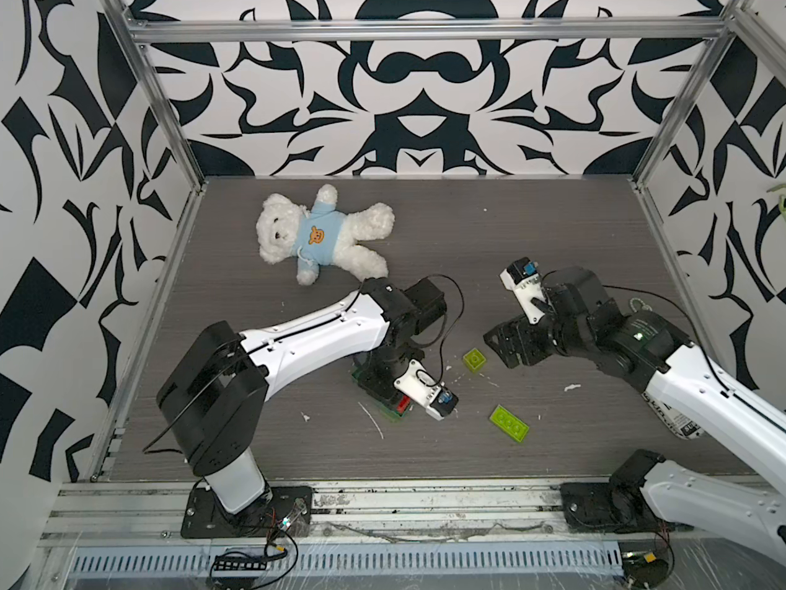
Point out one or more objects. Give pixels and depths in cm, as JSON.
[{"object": "lime square lego brick", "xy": [474, 359], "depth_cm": 90.2}, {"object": "lime long lego brick", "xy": [506, 421], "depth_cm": 84.2}]
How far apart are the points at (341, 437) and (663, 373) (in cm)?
55.2
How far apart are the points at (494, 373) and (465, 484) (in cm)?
20.4
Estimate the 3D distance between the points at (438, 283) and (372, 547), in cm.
42.2
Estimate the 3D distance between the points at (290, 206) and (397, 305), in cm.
52.0
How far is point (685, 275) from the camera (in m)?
1.107
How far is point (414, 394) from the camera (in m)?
0.712
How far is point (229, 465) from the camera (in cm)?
48.7
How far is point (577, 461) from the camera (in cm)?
81.2
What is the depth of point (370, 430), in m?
0.840
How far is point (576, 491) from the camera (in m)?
0.770
